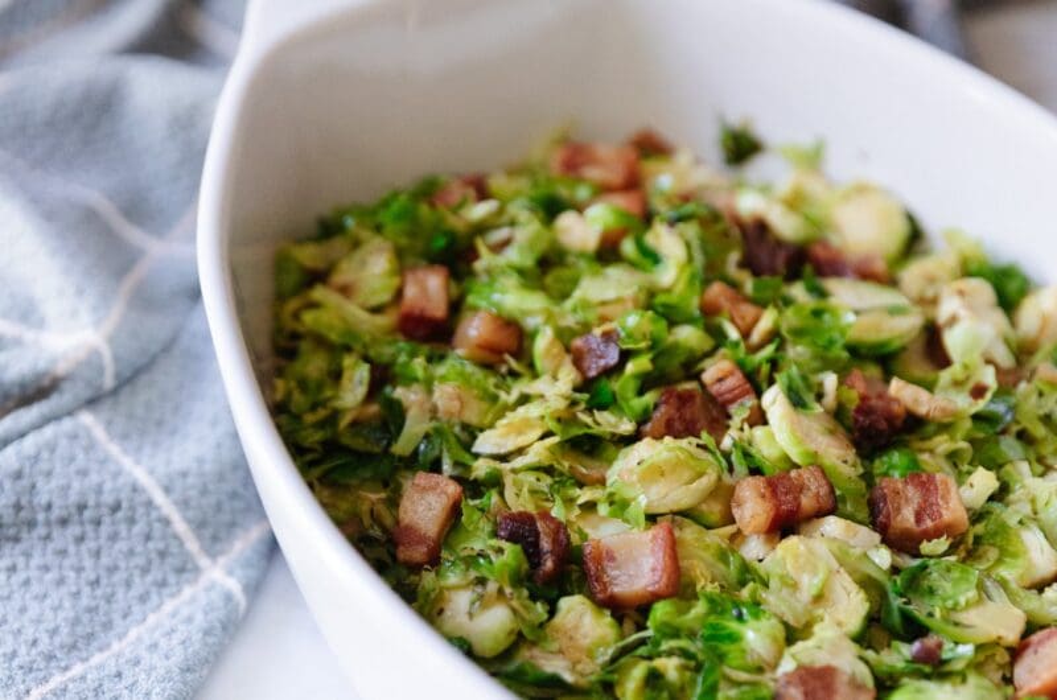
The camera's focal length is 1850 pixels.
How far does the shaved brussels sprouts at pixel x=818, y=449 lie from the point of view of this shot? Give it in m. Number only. 0.374
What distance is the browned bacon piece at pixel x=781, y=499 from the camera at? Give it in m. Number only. 0.362
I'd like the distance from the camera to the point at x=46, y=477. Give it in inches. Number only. 15.3
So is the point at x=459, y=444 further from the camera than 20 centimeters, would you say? Yes.
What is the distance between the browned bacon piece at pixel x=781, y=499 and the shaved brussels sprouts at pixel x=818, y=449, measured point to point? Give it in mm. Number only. 18
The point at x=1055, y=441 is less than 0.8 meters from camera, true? Yes.
